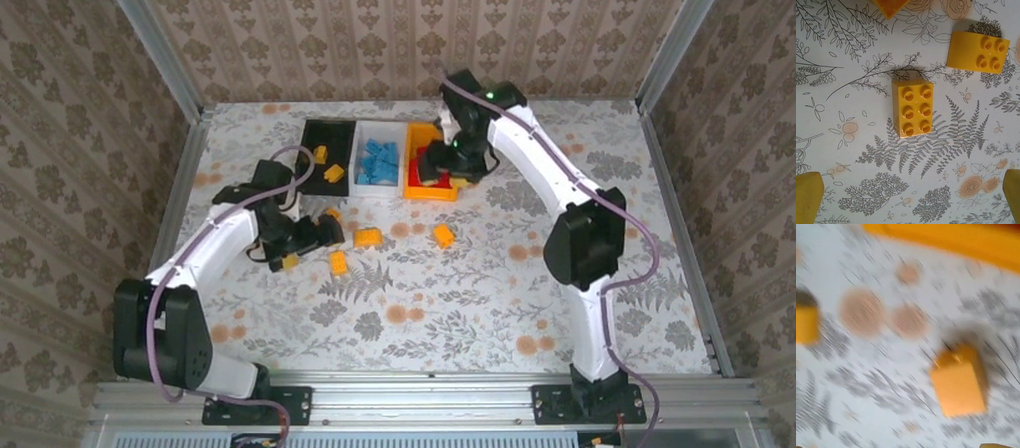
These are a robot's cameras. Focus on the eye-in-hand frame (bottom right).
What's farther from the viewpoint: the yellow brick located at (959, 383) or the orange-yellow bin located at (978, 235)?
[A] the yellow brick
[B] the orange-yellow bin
[A]
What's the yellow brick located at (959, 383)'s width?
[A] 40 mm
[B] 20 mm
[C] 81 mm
[A]
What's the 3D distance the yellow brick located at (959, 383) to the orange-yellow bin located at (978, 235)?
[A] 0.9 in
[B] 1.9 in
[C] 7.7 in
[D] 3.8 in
[D]
